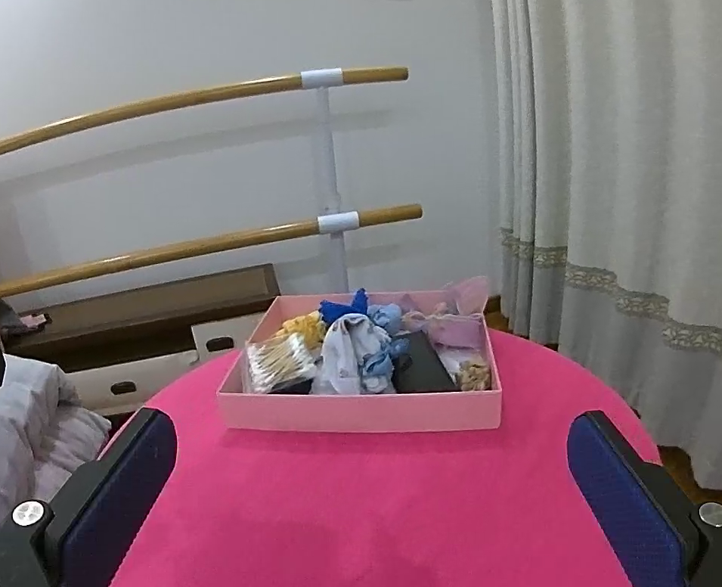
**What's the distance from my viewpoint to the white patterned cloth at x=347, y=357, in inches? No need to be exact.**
19 in.

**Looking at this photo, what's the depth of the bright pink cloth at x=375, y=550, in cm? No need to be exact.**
32 cm.

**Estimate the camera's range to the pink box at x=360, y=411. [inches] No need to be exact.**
18 in.

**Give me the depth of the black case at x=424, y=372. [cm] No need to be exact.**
49 cm.

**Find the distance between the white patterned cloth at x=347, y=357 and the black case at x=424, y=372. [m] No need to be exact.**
0.09 m.

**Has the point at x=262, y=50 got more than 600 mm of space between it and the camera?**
Yes.

